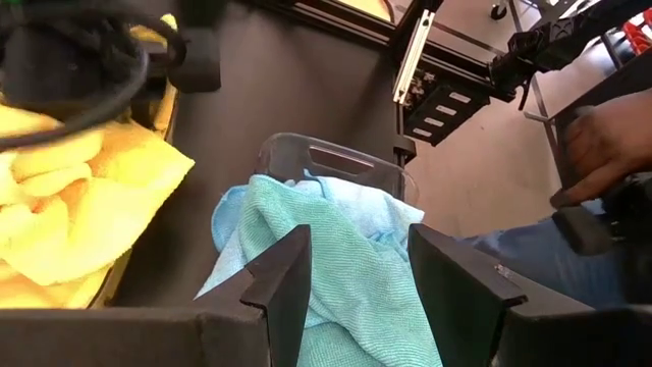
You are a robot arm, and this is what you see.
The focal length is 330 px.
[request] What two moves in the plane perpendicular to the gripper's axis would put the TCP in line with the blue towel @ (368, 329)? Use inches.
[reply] 0.6 in to the right / 4.3 in down.
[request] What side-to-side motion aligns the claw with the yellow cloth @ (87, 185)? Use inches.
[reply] 6.4 in to the left.
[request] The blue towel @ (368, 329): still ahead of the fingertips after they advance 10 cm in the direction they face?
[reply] No.
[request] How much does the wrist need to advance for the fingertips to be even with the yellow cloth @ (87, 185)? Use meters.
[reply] Approximately 0.097 m.
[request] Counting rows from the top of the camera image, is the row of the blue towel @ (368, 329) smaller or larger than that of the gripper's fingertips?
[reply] Larger.
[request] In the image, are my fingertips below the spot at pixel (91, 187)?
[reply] Yes.
